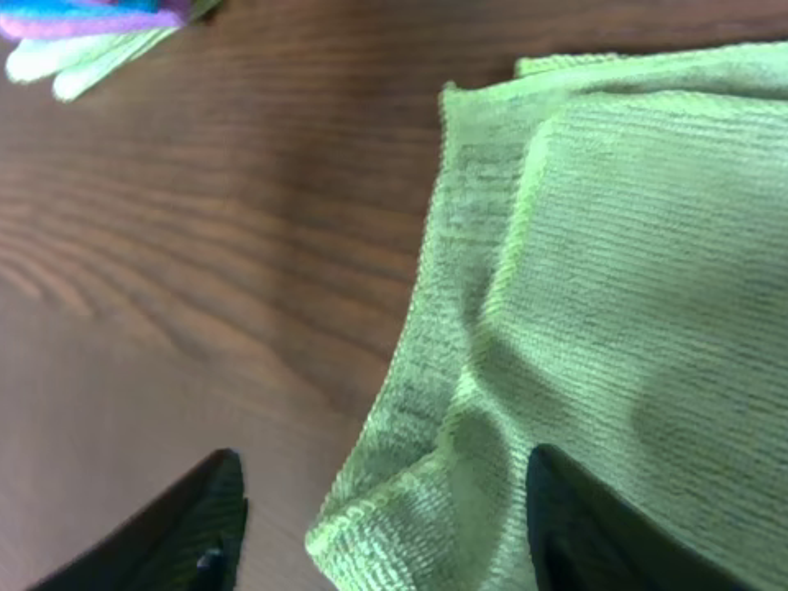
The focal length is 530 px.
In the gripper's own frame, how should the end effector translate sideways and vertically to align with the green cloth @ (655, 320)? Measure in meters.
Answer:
0.057 m to the right / 0.021 m up
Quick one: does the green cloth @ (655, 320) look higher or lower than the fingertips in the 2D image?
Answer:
higher
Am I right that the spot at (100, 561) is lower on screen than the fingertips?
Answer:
yes
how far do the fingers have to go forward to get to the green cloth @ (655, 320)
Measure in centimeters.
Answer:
2.4 cm
